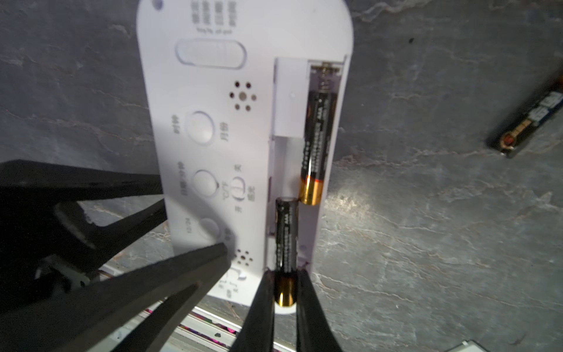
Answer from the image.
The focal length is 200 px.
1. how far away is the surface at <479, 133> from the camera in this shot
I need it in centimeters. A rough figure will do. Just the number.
10
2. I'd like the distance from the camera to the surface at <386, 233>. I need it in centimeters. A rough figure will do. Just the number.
13
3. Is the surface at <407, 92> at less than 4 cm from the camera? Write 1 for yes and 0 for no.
0
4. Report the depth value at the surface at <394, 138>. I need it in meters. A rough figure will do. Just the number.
0.11
